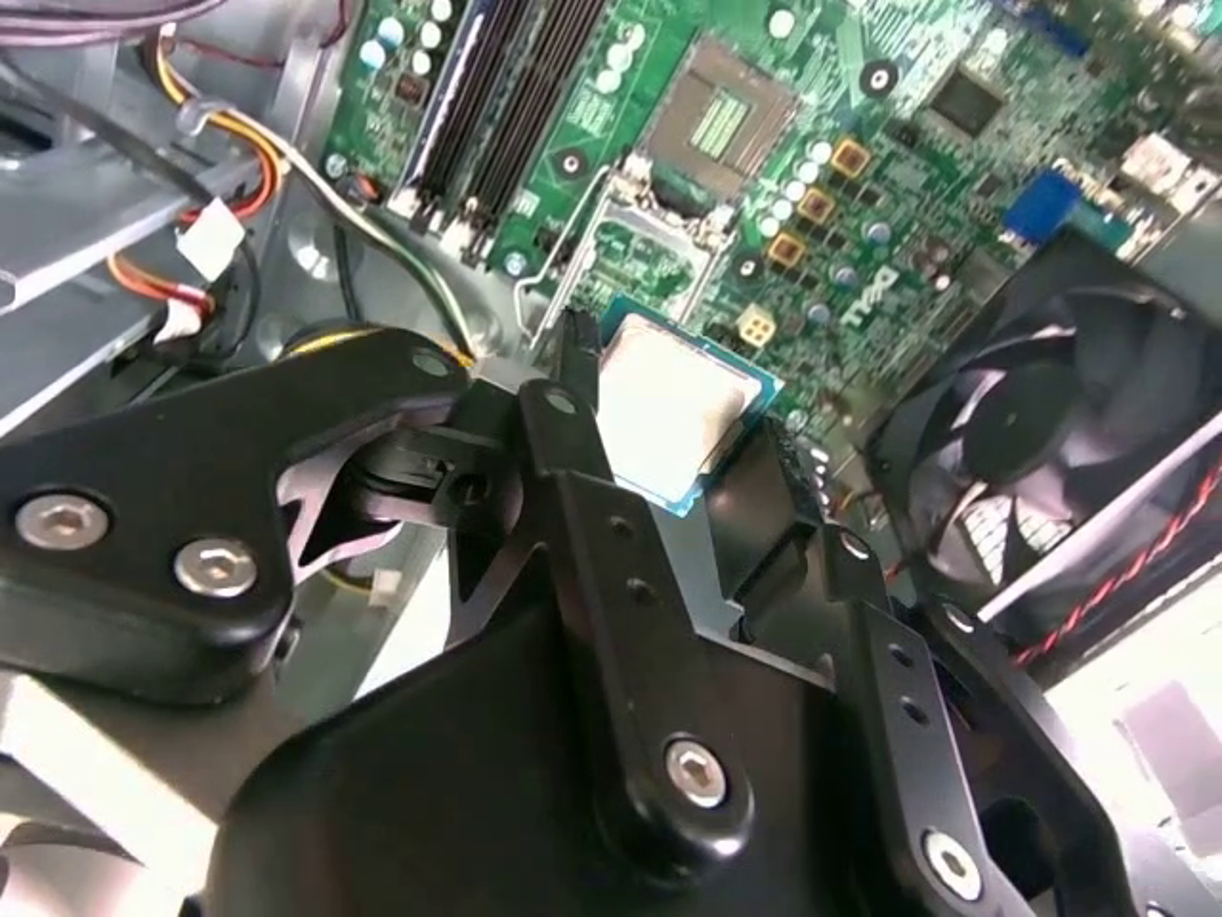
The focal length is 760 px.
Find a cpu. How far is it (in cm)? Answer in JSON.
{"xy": [673, 411], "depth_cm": 15.2}
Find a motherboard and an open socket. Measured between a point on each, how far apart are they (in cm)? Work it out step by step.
Motherboard: pixel (919, 172), depth ~ 26.2 cm
Open socket: pixel (728, 121), depth ~ 25.4 cm
Offset across the image ~ 7.0 cm
Depth offset = 26.2 - 25.4 = 0.8 cm
Total distance = sqrt(offset across the image**2 + depth offset**2) = sqrt(7.0**2 + 0.8**2) = 7.0 cm
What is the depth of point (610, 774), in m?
0.062
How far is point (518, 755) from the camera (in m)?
0.064
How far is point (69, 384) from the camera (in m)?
0.216
